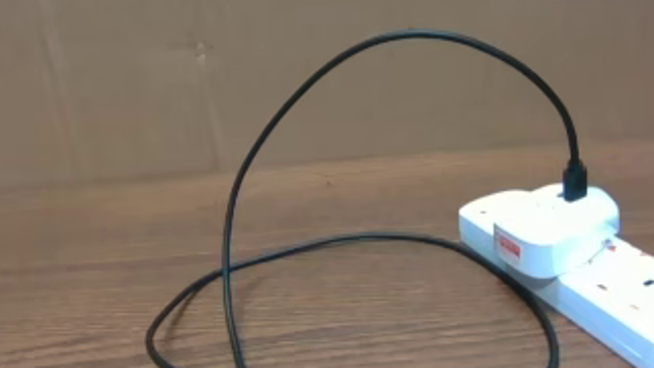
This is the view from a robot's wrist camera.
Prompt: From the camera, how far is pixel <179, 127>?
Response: 639 mm.

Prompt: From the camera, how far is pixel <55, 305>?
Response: 465 mm.

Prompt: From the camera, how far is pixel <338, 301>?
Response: 431 mm.

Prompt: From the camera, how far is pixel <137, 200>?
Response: 612 mm.

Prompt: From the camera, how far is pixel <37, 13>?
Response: 603 mm.

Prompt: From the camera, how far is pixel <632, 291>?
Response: 363 mm.

